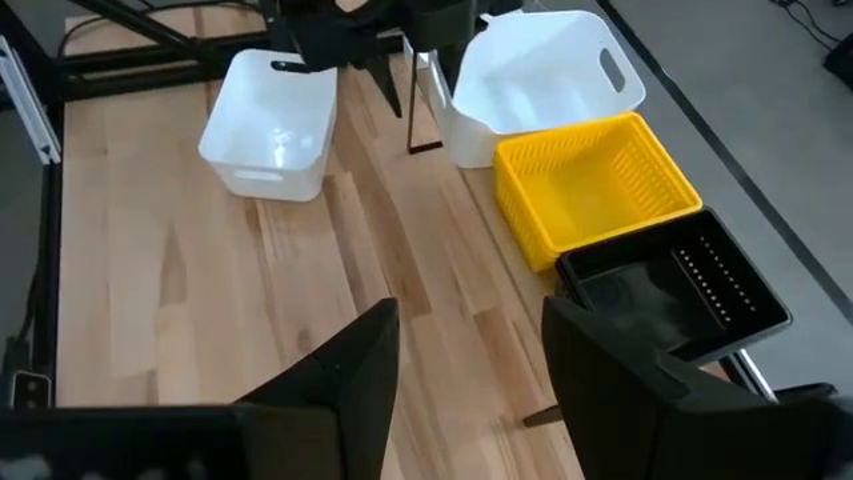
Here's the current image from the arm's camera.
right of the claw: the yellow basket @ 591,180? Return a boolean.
true
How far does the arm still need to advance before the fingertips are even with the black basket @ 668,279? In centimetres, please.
Roughly 25.9 cm ahead of the tips.
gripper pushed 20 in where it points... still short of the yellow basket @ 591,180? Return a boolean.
false
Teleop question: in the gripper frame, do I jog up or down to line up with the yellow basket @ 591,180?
The gripper should go down.
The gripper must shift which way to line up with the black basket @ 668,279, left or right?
The answer is right.
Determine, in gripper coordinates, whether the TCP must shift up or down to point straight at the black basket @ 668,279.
You'd move down.
